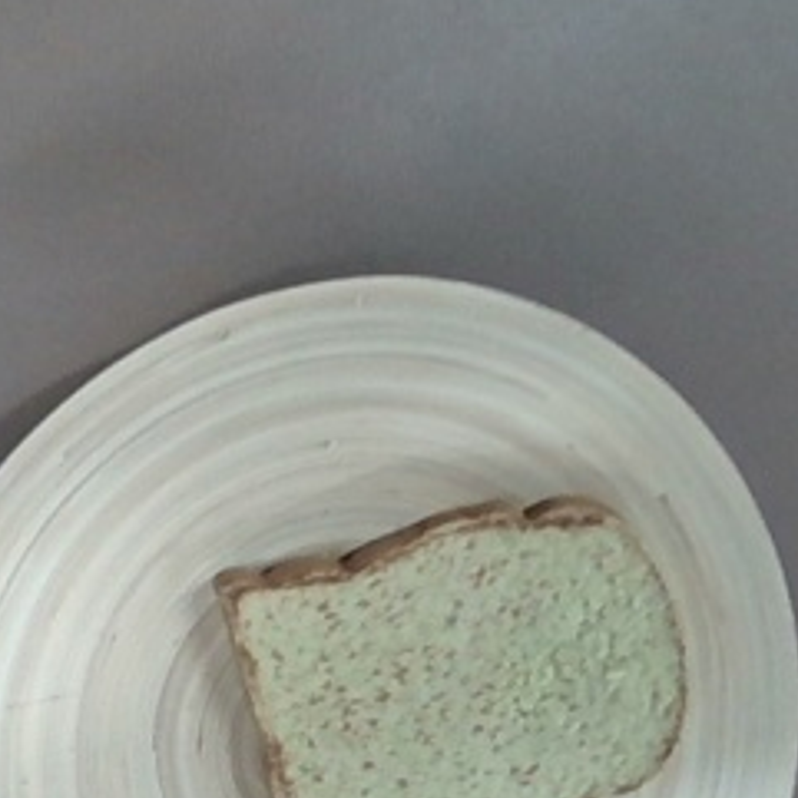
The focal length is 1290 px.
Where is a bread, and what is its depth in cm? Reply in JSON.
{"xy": [465, 680], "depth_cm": 41.7}
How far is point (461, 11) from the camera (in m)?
0.422
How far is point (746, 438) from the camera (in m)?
0.468
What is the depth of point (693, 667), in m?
0.436
